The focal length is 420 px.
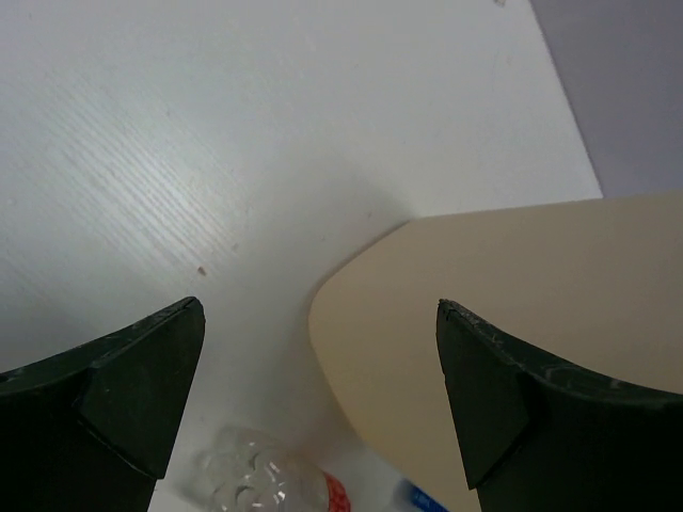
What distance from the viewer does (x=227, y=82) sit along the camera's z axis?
28.9cm

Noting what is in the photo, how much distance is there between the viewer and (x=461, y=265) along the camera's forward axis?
255 millimetres

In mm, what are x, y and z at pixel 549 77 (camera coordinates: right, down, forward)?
(268, -227, 515)

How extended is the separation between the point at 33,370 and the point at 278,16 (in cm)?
30.3

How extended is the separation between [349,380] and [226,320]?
97 millimetres

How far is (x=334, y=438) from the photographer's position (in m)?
0.358

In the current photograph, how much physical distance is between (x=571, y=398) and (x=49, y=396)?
8.5 cm

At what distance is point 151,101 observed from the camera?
263 mm

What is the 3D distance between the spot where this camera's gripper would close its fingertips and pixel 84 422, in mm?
83

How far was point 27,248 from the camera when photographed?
23.0 cm

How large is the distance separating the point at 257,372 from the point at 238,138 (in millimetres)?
172

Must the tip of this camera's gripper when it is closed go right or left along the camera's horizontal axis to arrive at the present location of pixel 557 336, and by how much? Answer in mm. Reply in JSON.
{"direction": "right", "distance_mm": 96}

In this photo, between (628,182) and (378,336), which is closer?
(378,336)

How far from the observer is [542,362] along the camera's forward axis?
0.088m

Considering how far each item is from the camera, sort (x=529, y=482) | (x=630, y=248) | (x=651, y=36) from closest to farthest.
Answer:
1. (x=529, y=482)
2. (x=630, y=248)
3. (x=651, y=36)

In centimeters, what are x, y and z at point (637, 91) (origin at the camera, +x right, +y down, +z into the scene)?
(35.9, -20.0, 48.9)

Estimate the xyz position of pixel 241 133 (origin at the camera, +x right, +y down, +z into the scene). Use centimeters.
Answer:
(-6.5, -9.0, 29.8)

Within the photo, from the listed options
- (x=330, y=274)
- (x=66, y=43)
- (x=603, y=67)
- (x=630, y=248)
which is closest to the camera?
(x=630, y=248)

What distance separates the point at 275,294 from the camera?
319mm

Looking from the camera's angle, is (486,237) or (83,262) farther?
(486,237)

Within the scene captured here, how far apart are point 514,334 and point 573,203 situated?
0.420 feet

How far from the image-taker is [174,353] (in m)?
0.123

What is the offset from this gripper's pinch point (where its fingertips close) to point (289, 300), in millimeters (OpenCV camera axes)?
(-29, 15, 177)

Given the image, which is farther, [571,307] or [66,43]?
[66,43]

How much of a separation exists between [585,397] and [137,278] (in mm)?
258

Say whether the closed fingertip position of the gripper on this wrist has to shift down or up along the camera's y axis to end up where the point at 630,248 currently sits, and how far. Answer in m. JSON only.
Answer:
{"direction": "up", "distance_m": 0.022}

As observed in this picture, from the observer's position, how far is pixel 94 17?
0.243m
